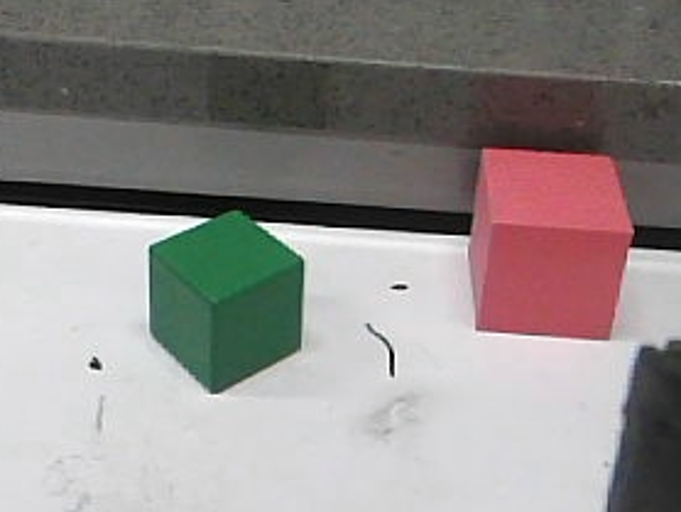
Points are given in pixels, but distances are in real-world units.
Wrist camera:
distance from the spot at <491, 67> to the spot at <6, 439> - 26.6 centimetres
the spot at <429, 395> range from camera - 51.3 centimetres
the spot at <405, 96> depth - 56.0 centimetres
